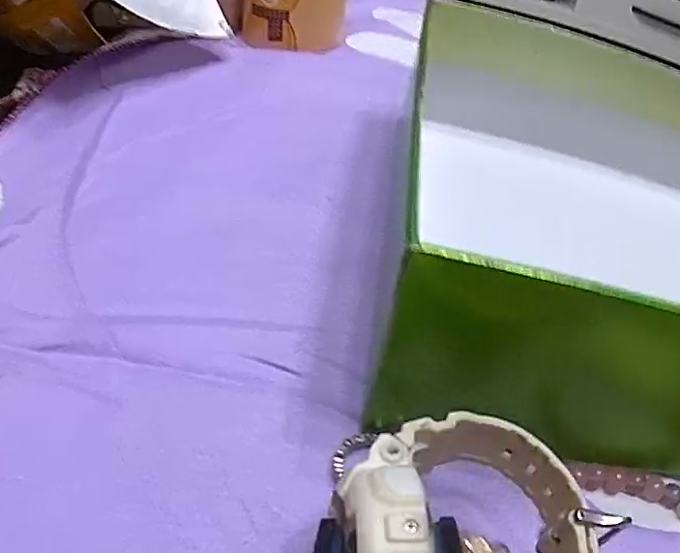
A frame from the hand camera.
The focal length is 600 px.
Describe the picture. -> An open green box with a white interior sits on a purple cloth, with a cream watch and a pinkish-brown bead bracelet in front of it and some orange items at the top left.
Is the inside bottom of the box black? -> No, it is white.
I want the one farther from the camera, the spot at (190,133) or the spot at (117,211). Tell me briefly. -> The spot at (190,133), by depth.
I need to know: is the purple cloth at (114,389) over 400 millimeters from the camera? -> no
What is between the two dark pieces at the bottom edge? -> A cream-coloured watch
